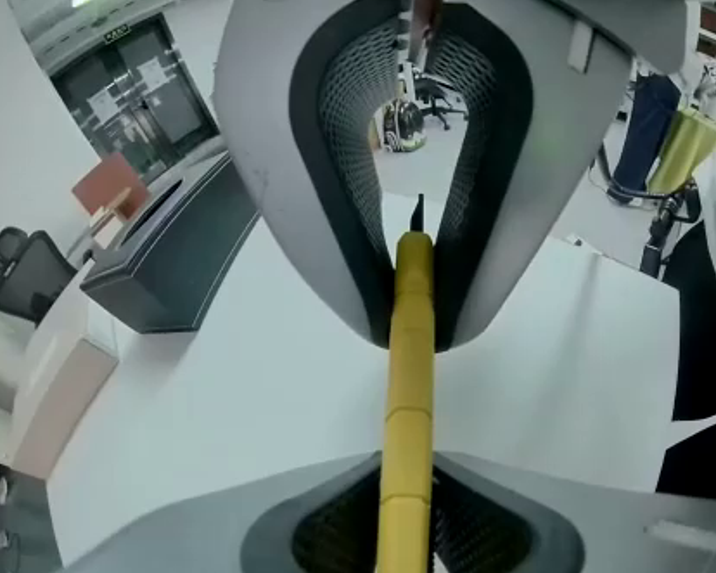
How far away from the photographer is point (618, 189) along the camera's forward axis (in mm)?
1214

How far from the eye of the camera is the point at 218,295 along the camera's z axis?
27.8 centimetres

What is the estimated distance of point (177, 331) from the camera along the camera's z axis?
26.0cm

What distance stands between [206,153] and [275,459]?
495.5 centimetres

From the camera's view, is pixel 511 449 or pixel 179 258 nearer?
pixel 511 449

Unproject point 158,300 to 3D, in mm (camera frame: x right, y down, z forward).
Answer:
(-187, 8, 219)

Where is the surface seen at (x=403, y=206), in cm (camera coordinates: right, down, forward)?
(4.9, -8.9, 28.4)

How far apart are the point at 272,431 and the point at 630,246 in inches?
72.75

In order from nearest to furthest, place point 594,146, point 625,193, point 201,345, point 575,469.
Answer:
point 594,146 → point 575,469 → point 201,345 → point 625,193

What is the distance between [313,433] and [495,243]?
0.494 feet

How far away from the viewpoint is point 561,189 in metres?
0.067

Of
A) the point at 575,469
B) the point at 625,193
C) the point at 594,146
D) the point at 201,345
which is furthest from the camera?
the point at 625,193

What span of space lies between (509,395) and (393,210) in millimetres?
221

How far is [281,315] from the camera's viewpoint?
228 millimetres

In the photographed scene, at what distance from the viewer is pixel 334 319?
20.8 cm

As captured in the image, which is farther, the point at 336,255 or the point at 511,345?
the point at 511,345

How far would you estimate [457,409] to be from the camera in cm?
13.3

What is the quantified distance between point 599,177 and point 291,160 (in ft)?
8.003

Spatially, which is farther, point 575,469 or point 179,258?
point 179,258

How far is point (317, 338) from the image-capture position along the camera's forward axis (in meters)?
0.201

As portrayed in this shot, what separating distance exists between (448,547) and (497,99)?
0.137 metres

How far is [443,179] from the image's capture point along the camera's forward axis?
1.788 m

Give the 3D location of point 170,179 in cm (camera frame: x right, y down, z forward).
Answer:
(-26.4, -15.5, 32.8)
